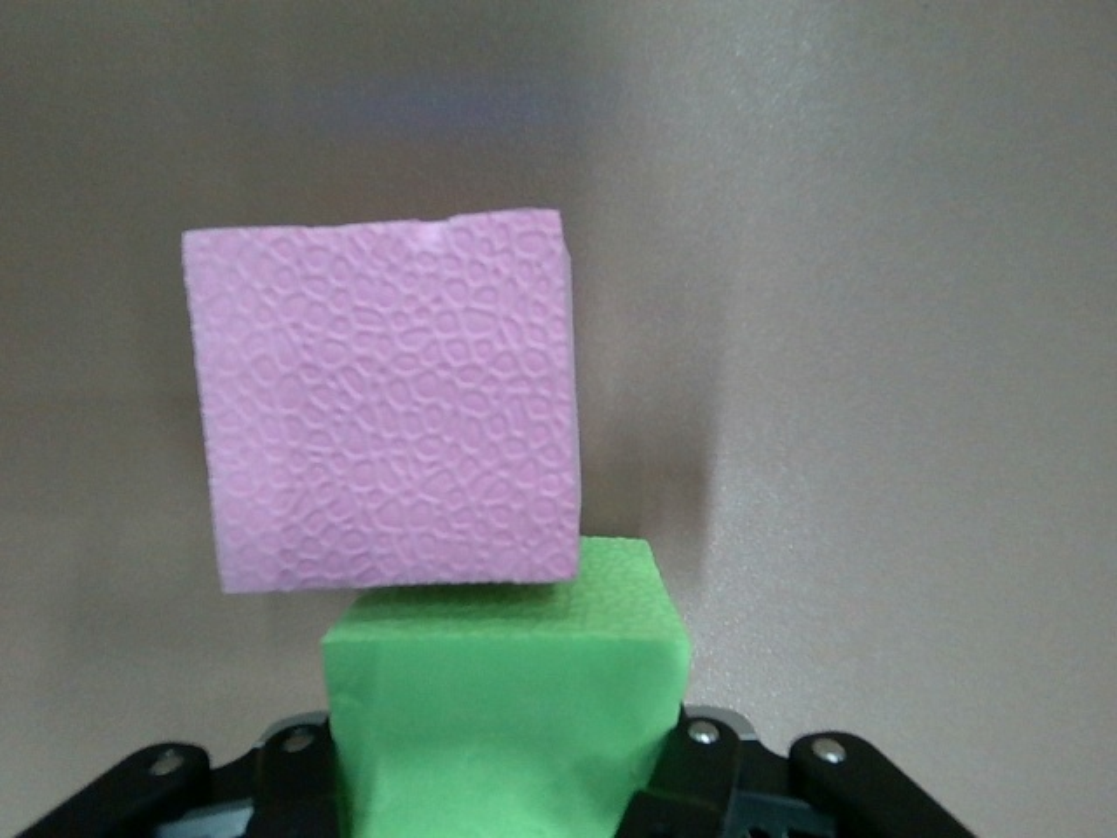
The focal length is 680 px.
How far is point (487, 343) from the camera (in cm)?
10.5
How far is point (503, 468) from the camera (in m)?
0.107
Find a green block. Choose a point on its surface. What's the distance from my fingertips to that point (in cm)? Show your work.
Where the fingertips would meet: pixel (518, 667), depth ≈ 16.4 cm
Green block: pixel (498, 711), depth ≈ 11.1 cm
Forward = object depth - fingertip depth = 11.1 - 16.4 = -5.3 cm
Right of the fingertips ≈ 0.0 cm
Down from the fingertips ≈ -1.2 cm
Straight-line distance = √(forward² + right² + down²) = √((-5.3)² + 0.0² + (-1.2)²) = 5.4 cm
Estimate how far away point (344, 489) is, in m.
0.107
